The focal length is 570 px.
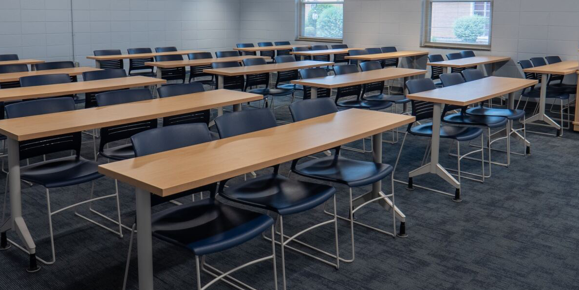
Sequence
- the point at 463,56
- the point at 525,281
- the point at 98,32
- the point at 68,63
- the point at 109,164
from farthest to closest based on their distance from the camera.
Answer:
the point at 98,32 > the point at 463,56 > the point at 68,63 > the point at 525,281 > the point at 109,164

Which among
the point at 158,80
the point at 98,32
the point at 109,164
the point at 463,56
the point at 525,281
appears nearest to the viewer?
the point at 109,164

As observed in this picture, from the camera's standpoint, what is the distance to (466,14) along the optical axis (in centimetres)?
1029

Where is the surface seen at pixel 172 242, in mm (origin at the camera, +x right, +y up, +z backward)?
(-525, -437, -2532)

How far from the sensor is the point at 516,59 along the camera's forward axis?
9580 millimetres

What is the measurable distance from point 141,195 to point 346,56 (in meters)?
7.69

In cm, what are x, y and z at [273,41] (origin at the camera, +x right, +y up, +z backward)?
(-36, 237, -1312)

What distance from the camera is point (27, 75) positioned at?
222 inches

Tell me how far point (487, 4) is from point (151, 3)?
6.64m

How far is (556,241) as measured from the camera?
3833 millimetres

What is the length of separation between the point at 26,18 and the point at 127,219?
7401 mm

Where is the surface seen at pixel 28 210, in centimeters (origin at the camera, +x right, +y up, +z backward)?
(-199, -50, -429)

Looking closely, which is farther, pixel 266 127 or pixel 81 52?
pixel 81 52

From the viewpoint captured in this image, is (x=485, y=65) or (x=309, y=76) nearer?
(x=309, y=76)

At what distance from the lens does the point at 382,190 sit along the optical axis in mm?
4783

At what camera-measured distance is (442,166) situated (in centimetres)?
536

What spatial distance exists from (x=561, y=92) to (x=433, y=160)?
3832 millimetres

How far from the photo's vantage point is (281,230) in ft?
9.86

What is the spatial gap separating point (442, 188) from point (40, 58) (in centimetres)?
821

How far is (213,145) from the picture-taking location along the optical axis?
3.11 meters

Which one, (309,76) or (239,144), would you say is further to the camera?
(309,76)

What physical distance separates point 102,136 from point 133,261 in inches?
38.6

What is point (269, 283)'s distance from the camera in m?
3.19
